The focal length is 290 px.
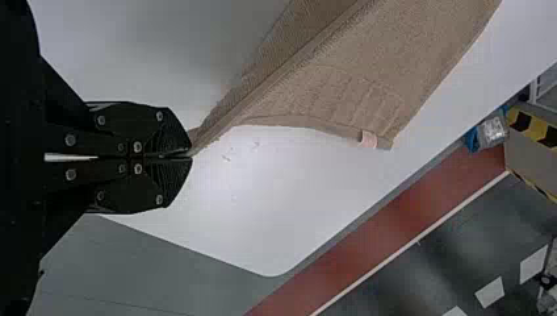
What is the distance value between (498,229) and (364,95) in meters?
4.191

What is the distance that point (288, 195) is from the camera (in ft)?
1.277

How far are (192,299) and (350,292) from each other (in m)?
1.682

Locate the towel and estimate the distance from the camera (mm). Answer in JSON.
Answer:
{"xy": [367, 73], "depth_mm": 302}

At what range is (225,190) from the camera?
0.342 meters

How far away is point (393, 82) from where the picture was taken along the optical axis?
0.324m

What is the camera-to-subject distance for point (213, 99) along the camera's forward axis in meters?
0.269

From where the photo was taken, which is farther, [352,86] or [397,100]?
[397,100]

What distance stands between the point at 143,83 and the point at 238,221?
217mm

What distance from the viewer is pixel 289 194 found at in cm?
38.8

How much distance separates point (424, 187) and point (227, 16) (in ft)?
7.562

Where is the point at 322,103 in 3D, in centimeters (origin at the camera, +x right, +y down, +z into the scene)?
(4.2, -5.7, 30.5)

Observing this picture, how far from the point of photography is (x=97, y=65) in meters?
0.218

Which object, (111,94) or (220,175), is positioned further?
(220,175)

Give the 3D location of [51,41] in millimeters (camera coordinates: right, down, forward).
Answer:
(-164, -82, 200)

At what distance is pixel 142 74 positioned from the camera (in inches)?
9.21

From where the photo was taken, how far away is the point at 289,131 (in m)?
0.324

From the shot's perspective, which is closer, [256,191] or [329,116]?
[329,116]
